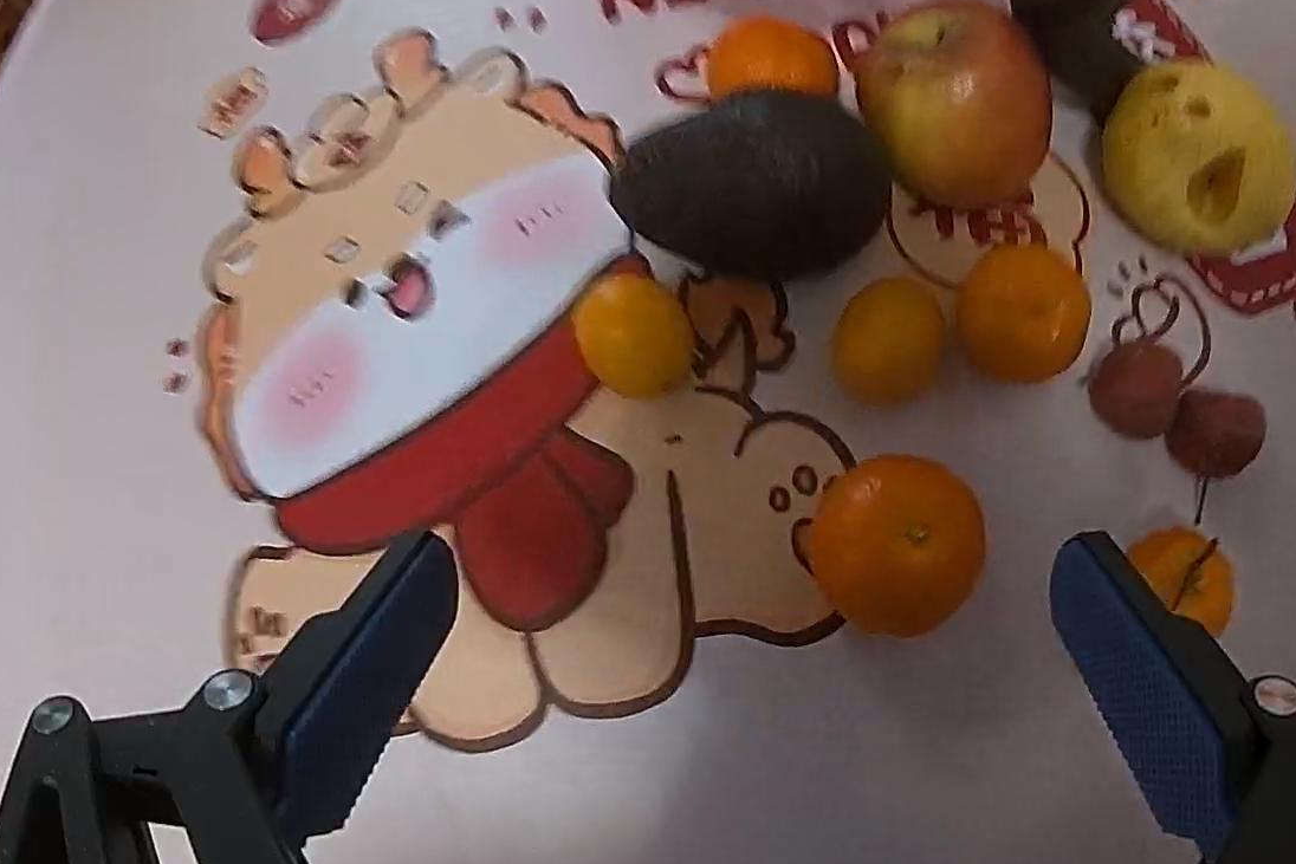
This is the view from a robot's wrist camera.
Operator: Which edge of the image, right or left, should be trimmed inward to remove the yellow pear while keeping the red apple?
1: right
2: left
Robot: 1
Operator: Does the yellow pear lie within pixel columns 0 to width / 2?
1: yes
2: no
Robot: 2
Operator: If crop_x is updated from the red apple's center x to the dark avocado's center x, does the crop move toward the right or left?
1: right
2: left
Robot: 2
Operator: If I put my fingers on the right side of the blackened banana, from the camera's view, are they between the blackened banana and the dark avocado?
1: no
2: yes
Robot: 1
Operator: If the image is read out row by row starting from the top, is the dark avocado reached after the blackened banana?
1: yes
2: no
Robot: 1
